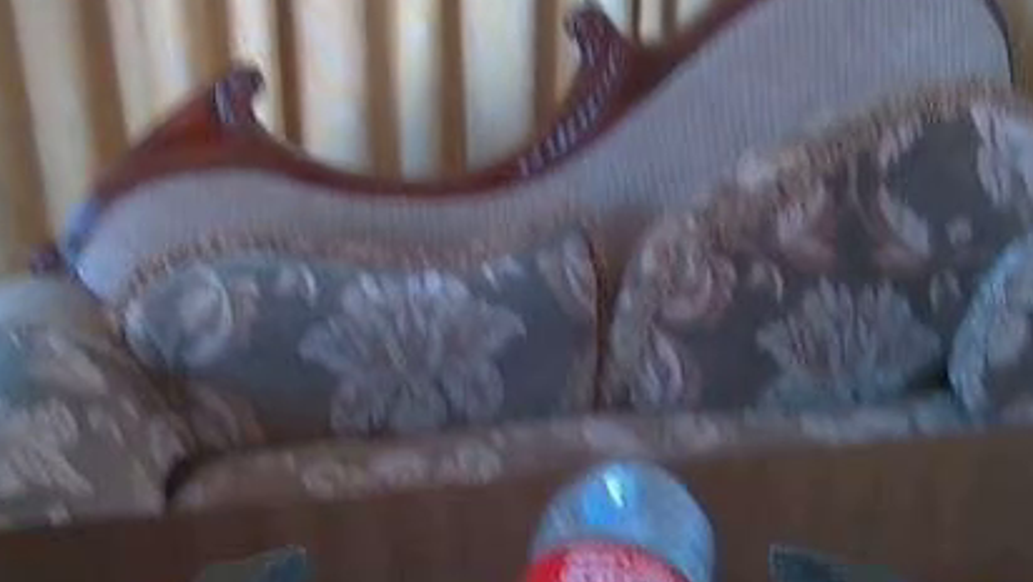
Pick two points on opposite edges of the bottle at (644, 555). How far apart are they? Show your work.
Real size ≈ 6.5 cm
Opposite edges: (532, 555), (713, 555)
Size in the image = 713 - 532 = 181 px
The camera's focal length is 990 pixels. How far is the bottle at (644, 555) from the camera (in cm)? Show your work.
Depth = focal length · real size / size in the image = 990 · 6.5 / 181 = 35.6 cm
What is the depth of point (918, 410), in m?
1.470
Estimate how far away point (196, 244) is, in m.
1.388
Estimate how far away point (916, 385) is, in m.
1.524
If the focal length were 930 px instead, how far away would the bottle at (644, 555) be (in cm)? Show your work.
Depth = focal length · real size / size in the image = 930 · 6.5 / 181 = 33.4 cm
